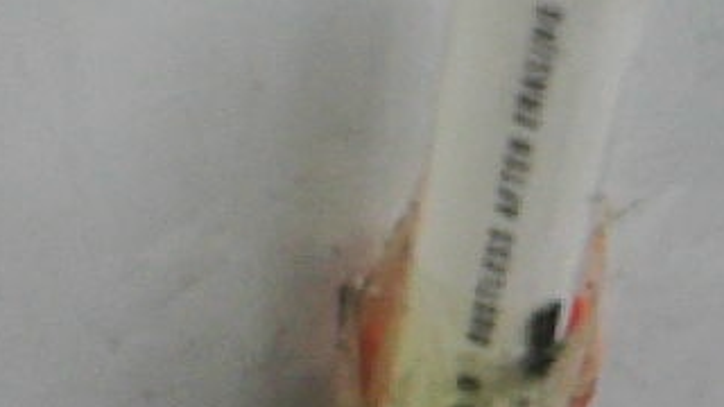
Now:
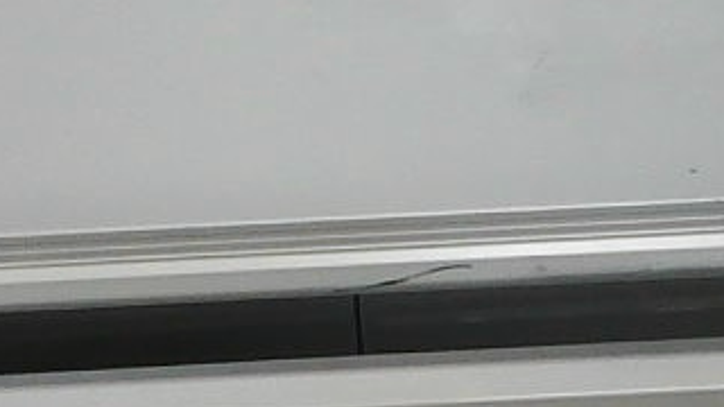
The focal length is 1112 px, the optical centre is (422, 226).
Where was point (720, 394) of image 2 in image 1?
out of view
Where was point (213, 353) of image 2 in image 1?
out of view
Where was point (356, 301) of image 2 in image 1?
out of view
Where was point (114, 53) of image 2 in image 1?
out of view
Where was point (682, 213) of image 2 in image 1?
out of view
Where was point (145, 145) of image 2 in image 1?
out of view
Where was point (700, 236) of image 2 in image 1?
out of view
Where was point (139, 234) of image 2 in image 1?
out of view
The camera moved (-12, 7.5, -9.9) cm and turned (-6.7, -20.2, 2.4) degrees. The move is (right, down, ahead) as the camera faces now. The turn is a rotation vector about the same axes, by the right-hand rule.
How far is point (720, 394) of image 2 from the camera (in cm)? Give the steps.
Same point in image 1: out of view, so can't triangulate
Depth by eye: about 29.0 cm
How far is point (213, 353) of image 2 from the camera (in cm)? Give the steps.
Same point in image 1: out of view, so can't triangulate
Depth by eye: about 28.6 cm
